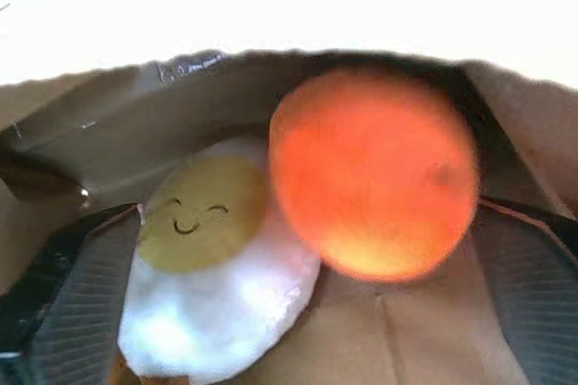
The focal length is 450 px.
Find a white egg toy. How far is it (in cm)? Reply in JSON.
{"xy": [209, 281], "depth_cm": 11.9}
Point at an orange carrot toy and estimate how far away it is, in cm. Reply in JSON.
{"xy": [373, 174], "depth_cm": 8.5}
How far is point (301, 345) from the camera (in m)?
0.134
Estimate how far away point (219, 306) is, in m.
0.118
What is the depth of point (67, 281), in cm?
6.8
